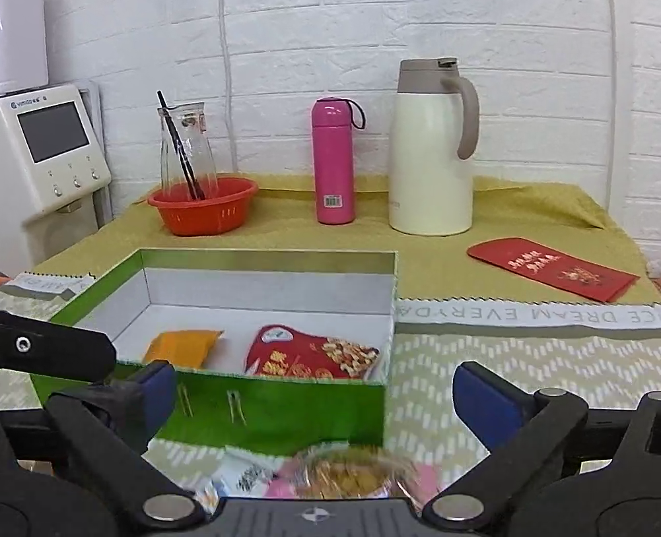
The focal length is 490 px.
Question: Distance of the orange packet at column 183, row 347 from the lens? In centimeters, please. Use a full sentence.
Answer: The image puts the orange packet at column 183, row 347 at a depth of 38.9 cm.

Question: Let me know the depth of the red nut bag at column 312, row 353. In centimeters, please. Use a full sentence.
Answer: The scene depth at the red nut bag at column 312, row 353 is 39.7 cm.

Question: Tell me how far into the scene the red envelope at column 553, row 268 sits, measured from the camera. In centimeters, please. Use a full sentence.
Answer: From where the picture was taken, the red envelope at column 553, row 268 is about 56.3 cm away.

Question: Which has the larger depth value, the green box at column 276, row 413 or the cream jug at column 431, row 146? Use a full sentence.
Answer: Between the green box at column 276, row 413 and the cream jug at column 431, row 146, the object deeper in the scene is the cream jug.

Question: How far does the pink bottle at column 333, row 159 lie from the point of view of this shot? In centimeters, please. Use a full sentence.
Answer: From where the picture was taken, the pink bottle at column 333, row 159 is about 74.8 cm away.

